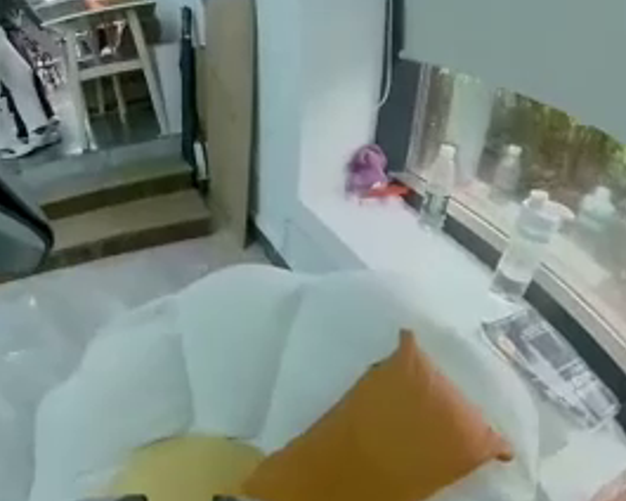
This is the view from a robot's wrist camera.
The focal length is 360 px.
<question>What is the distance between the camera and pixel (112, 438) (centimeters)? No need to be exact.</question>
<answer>The camera is 52 centimeters from pixel (112, 438).</answer>
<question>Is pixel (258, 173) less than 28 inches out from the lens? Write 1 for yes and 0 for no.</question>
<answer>0</answer>
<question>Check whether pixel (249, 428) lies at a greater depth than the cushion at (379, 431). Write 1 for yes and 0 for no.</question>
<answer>1</answer>
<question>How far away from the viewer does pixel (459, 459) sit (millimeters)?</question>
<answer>377 millimeters from the camera.</answer>
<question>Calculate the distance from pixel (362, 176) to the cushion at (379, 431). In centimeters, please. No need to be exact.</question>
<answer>Straight line: 85 centimeters.</answer>
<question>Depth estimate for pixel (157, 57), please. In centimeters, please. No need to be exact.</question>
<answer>Its depth is about 184 centimeters.</answer>
